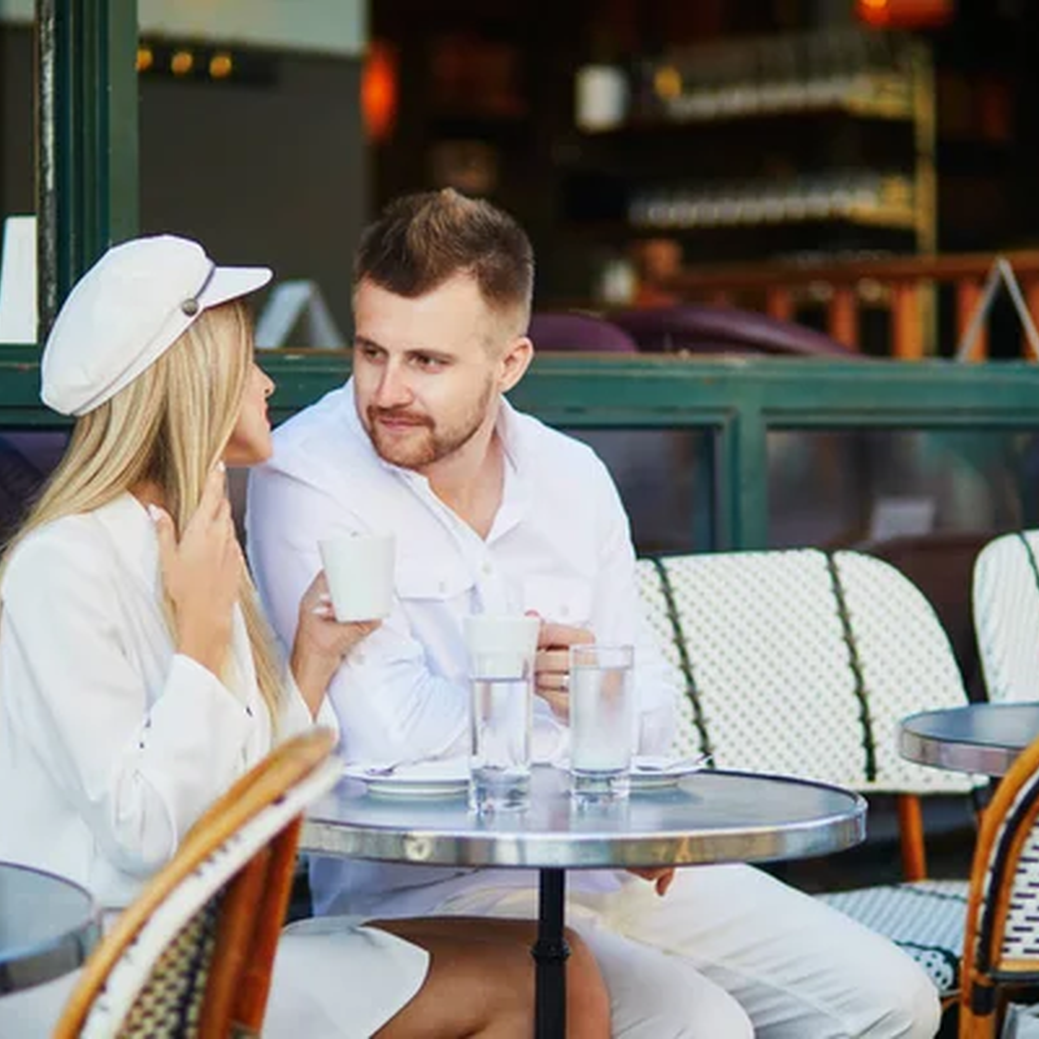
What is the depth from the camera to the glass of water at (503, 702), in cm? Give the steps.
Edges: (503, 615), (503, 810)
True span parallel to the image plane ≈ 20.0 cm
Span in pixels = 810 - 615 = 195 px
Focal length ≈ 2590 px
Depth = focal length × true span / span in pixels = 2590 × 20.0 / 195 = 265.6 cm
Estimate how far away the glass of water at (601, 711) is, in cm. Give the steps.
Edges: (600, 644), (600, 796)
True span parallel to the image plane ≈ 15.8 cm
Span in pixels = 796 - 644 = 152 px
Depth = focal length × true span / span in pixels = 2590 × 15.8 / 152 = 269.2 cm
